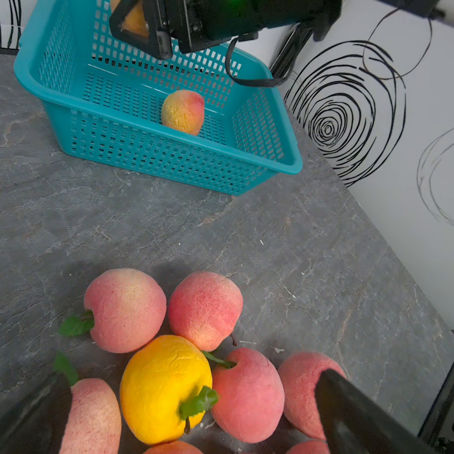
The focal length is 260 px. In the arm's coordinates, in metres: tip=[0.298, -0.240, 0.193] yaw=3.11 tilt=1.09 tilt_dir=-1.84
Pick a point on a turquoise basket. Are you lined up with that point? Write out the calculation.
Turquoise basket: pixel (169, 160)
Where the gripper would land if it went straight down: (120, 398)
Gap right in the image: about 0.025 m
Gap up in the image: about 0.253 m
Image right, in the arm's axes = (cos(yaw), sin(yaw)) = (cos(3.11), sin(3.11)) = (-1.000, 0.032)
Image up, in the arm's axes = (-sin(yaw), cos(yaw)) = (-0.032, -1.000)
Move = gap right * image right + gap up * image up = 0.025 * (-1.000, 0.032) + 0.253 * (-0.032, -1.000) = (-0.033, -0.252) m
New position = tip + move = (0.298, -0.240) + (-0.033, -0.252) = (0.265, -0.492) m
Length of the move = sqrt((-0.033)^2 + (-0.252)^2) = 0.254 m
Lined up (within 0.02 m)? 0.254 >= 0.02, so no
